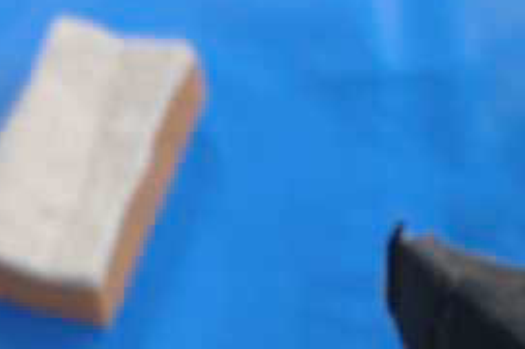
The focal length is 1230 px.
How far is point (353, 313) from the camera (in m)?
0.415
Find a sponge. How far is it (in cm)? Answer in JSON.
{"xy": [86, 167], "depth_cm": 41.7}
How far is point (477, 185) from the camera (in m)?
0.441
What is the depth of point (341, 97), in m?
0.466
